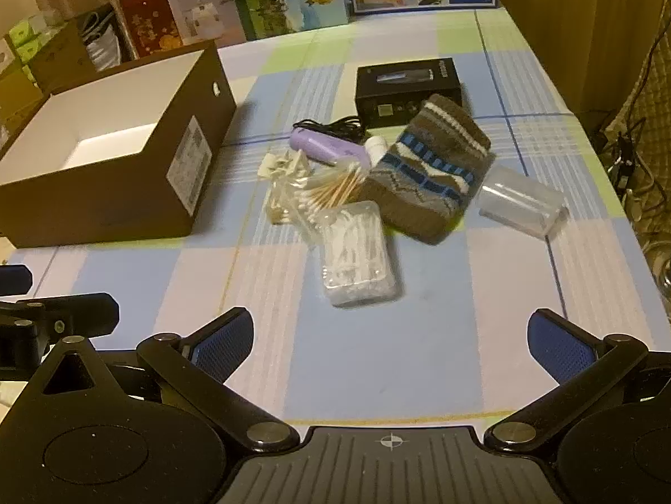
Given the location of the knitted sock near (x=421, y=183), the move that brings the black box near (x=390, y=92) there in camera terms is 30 millimetres to the right, 113 millimetres down and 79 millimetres back.
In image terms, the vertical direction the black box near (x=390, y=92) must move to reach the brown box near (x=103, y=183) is down.
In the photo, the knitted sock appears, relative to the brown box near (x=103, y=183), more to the right.
